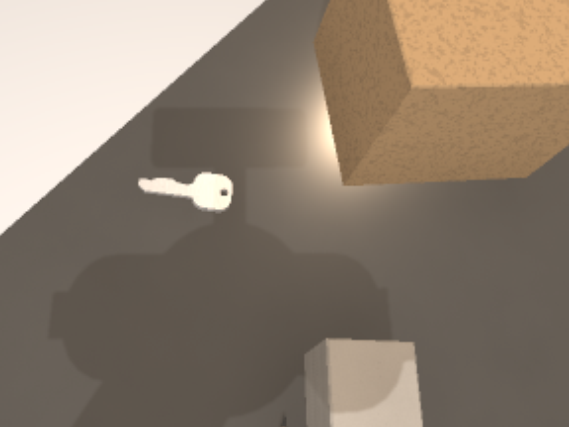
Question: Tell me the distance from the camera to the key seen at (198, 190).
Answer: approx. 0.286 metres

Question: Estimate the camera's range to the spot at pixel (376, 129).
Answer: approx. 0.266 metres

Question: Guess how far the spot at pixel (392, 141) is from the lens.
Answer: approx. 0.271 metres

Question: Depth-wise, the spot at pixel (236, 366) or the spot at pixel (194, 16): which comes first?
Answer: the spot at pixel (236, 366)

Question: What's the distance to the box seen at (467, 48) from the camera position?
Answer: approx. 0.247 metres

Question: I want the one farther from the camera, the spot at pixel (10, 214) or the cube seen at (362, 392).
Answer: the spot at pixel (10, 214)

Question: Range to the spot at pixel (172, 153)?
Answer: approx. 0.295 metres

